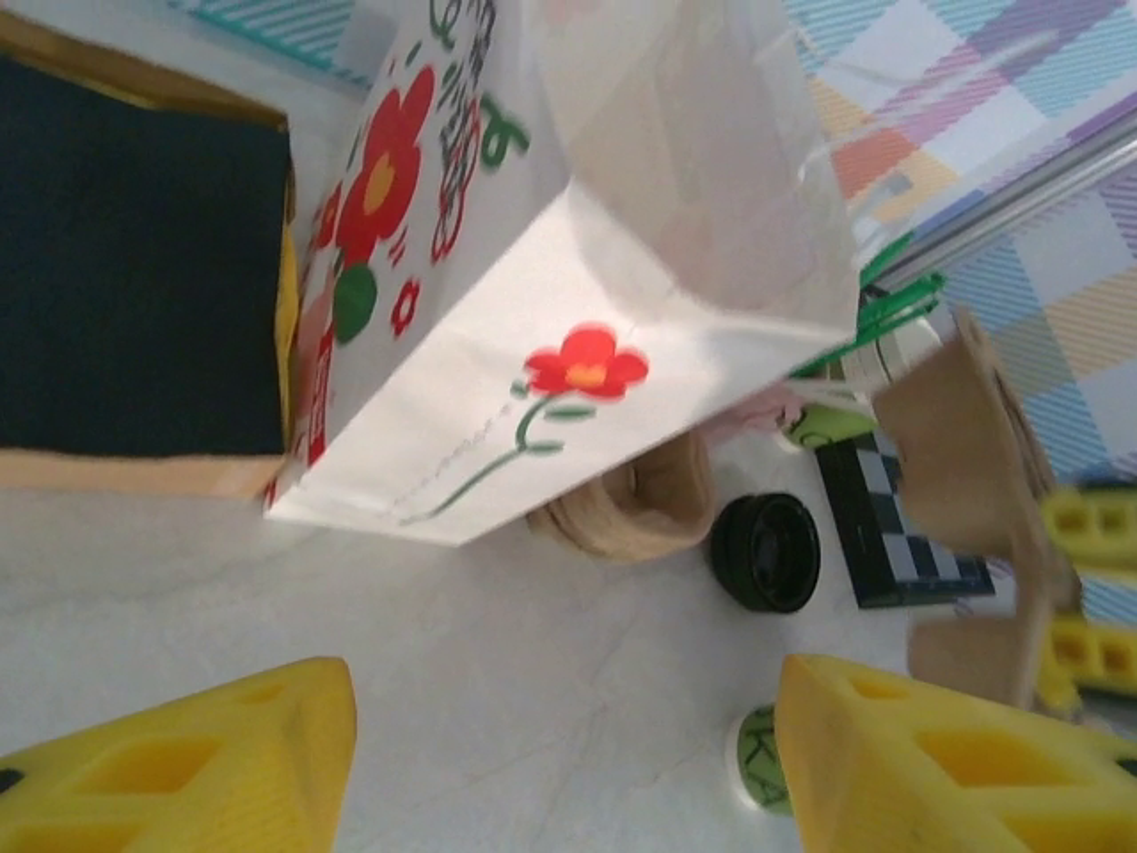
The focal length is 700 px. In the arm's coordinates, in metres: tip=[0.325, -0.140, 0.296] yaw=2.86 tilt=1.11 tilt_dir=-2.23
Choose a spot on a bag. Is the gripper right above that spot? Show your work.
Bag: at (581, 240)
Spot straight below the gripper: (165, 792)
Gap right in the image ≈ 0.022 m
Gap up in the image ≈ 0.114 m
Image right, in the arm's axes = (cos(yaw), sin(yaw)) = (cos(2.86), sin(2.86)) = (-0.961, 0.278)
Image up, in the arm's axes = (-sin(yaw), cos(yaw)) = (-0.278, -0.961)
Move = gap right × image right + gap up × image up = 0.022 × (-0.961, 0.278) + 0.114 × (-0.278, -0.961) = (-0.053, -0.103) m
New position = tip + move = (0.325, -0.140) + (-0.053, -0.103) = (0.272, -0.243) m
Distance to move = √((-0.053)² + (-0.103)²) = 0.116 m
Lined up (within 0.02 m)? 0.116 ≥ 0.02, so no
